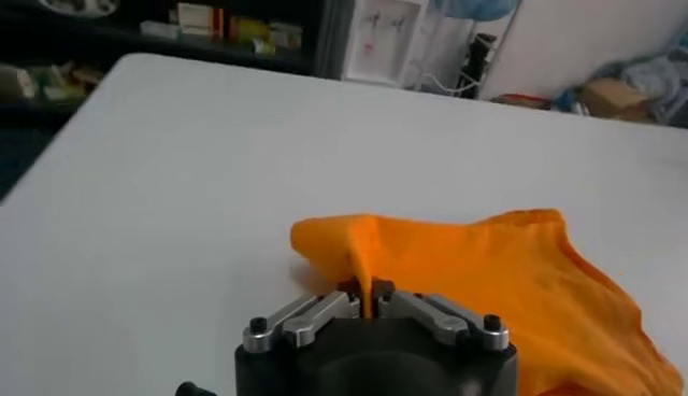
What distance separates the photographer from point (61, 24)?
126.0cm

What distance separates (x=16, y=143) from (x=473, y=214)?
182.0cm

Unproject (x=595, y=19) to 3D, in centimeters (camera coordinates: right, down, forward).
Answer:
(137.4, -100.5, 192.5)

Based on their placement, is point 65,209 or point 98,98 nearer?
point 65,209

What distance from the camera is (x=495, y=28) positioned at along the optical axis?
6.016ft

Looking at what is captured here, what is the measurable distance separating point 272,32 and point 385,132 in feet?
4.343

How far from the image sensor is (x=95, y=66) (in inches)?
63.65

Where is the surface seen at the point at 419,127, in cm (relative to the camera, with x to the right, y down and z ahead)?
(10.7, -10.8, 50.3)

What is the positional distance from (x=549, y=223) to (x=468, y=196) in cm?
8.5

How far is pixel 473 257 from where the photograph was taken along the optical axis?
29.8cm

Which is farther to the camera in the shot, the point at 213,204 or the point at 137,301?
the point at 213,204

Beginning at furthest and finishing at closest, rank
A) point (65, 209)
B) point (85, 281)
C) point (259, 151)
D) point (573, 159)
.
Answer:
point (573, 159) → point (259, 151) → point (65, 209) → point (85, 281)

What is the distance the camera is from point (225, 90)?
1.527ft

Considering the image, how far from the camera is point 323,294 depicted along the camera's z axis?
26.2 cm

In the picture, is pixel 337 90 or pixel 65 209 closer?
pixel 65 209

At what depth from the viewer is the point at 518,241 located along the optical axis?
32.2cm

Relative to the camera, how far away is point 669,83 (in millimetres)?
2015

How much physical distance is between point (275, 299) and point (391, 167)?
220mm

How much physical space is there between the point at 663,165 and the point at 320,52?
1.360m

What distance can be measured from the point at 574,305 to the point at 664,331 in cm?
9.2

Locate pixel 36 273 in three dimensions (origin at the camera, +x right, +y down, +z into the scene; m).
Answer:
(-0.198, 0.045, 0.226)

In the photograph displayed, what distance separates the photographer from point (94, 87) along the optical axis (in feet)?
5.333

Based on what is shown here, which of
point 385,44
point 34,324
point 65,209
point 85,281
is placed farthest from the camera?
point 385,44
